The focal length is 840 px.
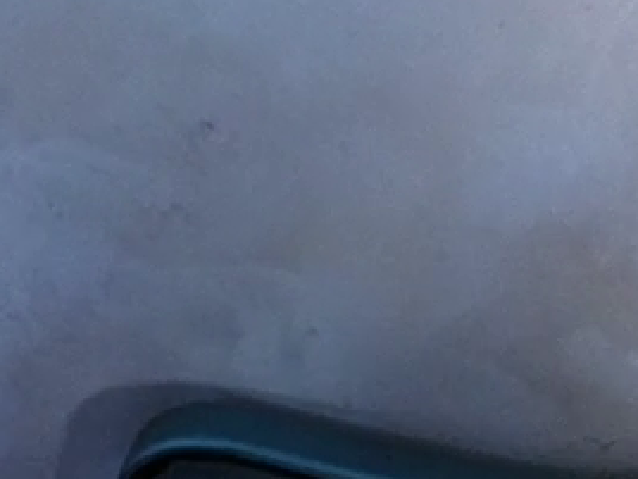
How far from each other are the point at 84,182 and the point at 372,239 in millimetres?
30

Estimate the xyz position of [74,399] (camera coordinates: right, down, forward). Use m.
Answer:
(-0.029, 0.020, 0.098)

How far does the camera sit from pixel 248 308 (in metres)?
0.090

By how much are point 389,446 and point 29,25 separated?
0.060 metres

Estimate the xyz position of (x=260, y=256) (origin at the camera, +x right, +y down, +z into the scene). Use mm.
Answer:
(-6, 2, 88)

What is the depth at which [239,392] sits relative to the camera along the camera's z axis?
0.095 metres

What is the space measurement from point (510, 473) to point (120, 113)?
0.059m

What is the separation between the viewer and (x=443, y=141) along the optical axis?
0.081 metres

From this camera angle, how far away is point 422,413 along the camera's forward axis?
0.095 m

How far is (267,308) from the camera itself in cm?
9.0

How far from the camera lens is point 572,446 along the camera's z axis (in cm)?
9.6

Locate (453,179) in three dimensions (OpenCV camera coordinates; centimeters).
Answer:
(1.3, -0.6, 8.2)

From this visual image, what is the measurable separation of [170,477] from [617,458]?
0.172 ft

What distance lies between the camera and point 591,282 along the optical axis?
0.086 meters

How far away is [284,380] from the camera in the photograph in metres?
0.094

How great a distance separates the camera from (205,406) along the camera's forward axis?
0.095 m
